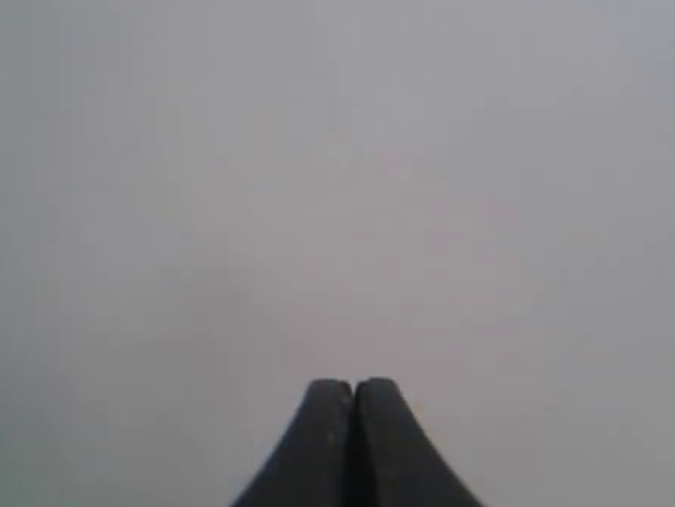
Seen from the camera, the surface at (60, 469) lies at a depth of 24.8 inches.
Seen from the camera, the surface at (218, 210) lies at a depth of 22.3 inches.
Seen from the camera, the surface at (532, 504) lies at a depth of 26.2 inches.
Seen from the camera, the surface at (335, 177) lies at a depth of 22.2 inches.
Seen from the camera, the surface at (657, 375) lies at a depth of 24.6 inches.
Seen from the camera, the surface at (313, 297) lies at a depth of 23.4 inches.
